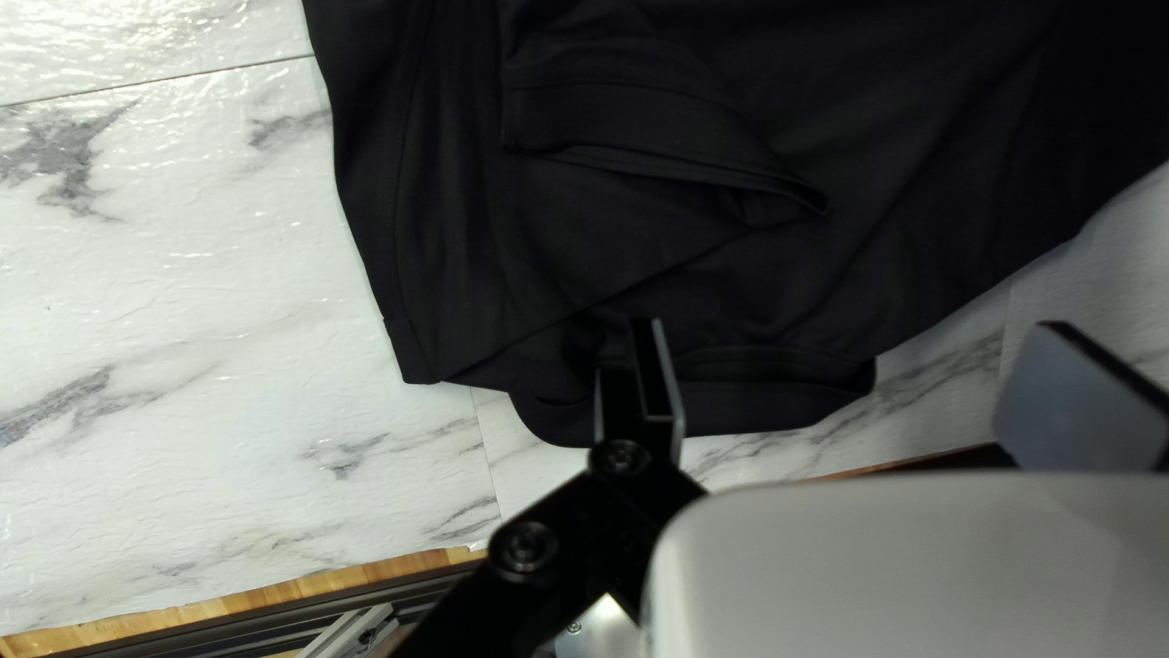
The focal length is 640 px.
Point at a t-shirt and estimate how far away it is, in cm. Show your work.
Pixel: (769, 172)
Edge pixels: (349, 222), (1083, 222)
Size in the image = 1083 - 349 = 734 px
True size ~ 36.8 cm
Depth = focal length * true size / size in the image = 640 * 36.8 / 734 = 32.1 cm
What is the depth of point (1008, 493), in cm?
7.8
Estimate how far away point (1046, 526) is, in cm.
7.3
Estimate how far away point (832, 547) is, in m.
0.071
